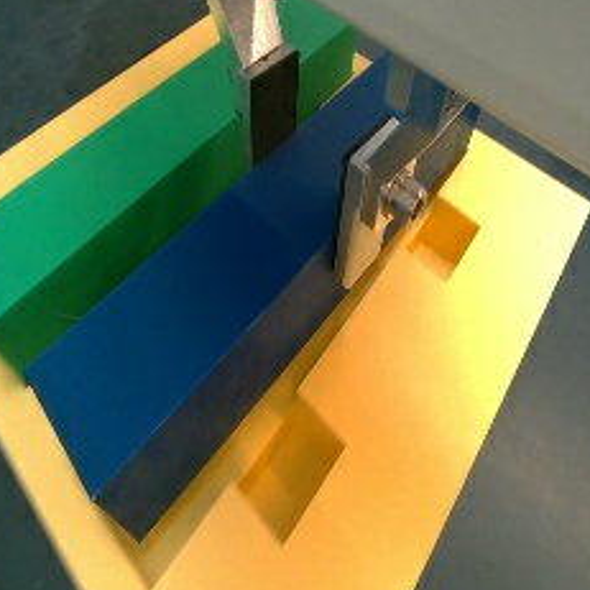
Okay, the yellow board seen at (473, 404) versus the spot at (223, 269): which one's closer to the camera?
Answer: spot at (223, 269)
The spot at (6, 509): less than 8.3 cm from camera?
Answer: No.
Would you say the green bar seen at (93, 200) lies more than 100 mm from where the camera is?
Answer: Yes.
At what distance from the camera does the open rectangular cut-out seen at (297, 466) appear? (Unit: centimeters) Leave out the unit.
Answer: 15.9
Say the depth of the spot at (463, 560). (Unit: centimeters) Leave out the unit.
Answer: 17.3
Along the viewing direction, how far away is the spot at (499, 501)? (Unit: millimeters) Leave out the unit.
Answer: 184
